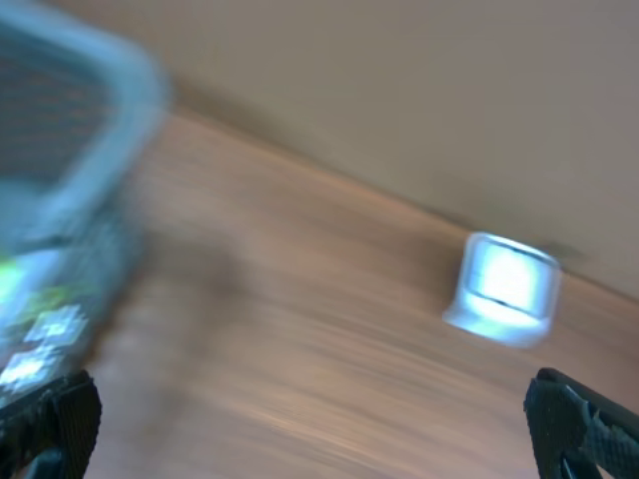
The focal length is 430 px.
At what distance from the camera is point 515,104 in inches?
19.75

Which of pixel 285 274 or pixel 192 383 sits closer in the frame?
pixel 192 383

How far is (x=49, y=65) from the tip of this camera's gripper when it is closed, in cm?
40.2

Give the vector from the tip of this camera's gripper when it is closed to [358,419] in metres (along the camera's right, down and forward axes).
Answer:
(0.050, 0.187, 0.432)

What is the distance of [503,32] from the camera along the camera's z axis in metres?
0.441

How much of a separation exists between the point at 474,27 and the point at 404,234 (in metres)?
0.312

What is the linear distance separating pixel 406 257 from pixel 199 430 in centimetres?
37.0

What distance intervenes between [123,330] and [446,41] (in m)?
0.497

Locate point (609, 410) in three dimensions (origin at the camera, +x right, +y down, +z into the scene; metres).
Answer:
(0.049, 0.029, 0.072)

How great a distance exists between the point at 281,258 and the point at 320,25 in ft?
0.985

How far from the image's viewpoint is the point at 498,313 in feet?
1.876

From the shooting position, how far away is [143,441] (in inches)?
18.30

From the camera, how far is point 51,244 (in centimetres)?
27.4

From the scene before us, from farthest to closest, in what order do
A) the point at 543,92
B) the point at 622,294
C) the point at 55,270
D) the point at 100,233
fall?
the point at 622,294
the point at 543,92
the point at 100,233
the point at 55,270

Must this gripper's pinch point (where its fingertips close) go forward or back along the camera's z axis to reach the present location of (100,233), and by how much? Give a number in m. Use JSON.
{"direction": "forward", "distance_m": 0.299}

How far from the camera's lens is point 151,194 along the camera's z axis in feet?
2.000

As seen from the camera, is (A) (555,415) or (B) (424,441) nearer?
(A) (555,415)

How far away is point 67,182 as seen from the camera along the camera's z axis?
29.2cm

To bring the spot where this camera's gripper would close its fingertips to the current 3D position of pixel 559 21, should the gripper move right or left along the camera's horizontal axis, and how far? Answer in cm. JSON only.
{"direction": "right", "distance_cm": 23.4}

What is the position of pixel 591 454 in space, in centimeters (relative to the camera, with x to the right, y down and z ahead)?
(4.8, 3.8, 7.6)

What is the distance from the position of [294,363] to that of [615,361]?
1.614 ft

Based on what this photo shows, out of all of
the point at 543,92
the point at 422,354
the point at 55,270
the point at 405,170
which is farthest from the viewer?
the point at 405,170

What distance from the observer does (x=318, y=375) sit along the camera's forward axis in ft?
1.778

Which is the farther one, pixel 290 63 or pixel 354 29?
pixel 290 63

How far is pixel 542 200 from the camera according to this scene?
2.001 feet

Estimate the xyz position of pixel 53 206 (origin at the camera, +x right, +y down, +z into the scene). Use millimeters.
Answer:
(-175, -21, 281)

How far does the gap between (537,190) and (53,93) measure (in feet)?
1.928
